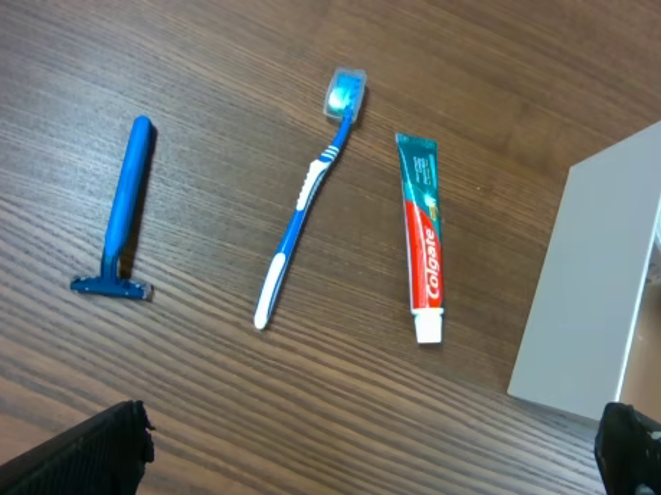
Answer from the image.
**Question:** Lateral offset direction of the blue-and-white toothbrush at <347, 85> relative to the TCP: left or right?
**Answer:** Left

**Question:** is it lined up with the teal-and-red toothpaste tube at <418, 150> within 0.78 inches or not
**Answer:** No

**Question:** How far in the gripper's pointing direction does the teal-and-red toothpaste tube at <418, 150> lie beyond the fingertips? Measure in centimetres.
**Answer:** 26 centimetres

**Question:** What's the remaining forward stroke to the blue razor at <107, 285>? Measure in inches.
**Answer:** 7 inches

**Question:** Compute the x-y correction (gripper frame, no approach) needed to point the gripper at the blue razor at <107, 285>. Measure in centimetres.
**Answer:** Left by 16 centimetres / down by 6 centimetres

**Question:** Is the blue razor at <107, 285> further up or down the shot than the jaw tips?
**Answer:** Up

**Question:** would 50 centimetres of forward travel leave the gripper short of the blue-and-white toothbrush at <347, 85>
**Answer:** No

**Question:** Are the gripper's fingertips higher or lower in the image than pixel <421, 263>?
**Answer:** Lower

